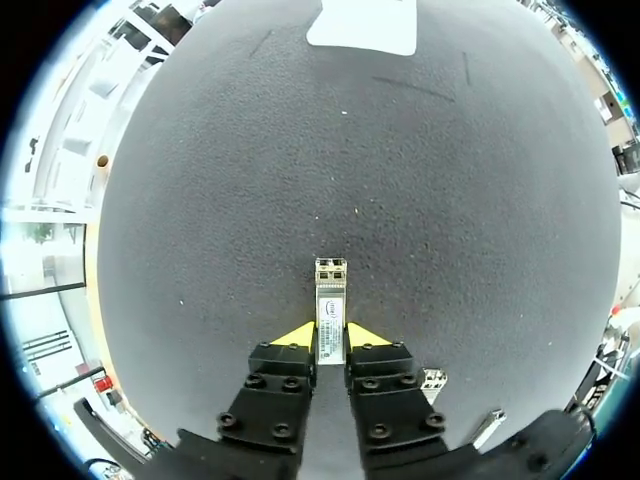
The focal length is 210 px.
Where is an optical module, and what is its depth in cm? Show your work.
Pixel: (330, 290)
Opposite edges: (315, 312), (345, 312)
Apparent span = 345 − 315 = 30 px
Real span ≈ 1.5 cm
Distance = focal length × real span ÷ apparent span = 210 × 1.5 ÷ 30 = 10.5 cm
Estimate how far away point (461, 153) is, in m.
0.095
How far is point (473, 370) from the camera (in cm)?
9.4
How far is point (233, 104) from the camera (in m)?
0.112
